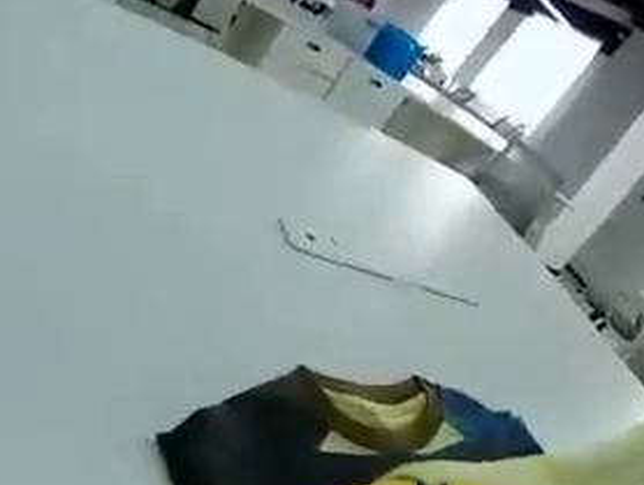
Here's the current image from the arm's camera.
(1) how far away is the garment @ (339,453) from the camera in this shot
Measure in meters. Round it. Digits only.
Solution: 0.29
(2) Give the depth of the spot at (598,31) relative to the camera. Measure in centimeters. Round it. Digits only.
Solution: 496
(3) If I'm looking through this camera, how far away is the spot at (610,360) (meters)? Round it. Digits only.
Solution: 0.76
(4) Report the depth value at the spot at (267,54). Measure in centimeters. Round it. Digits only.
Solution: 225
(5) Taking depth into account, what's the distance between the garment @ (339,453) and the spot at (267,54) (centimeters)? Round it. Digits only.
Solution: 224
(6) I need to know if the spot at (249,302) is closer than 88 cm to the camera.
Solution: Yes.
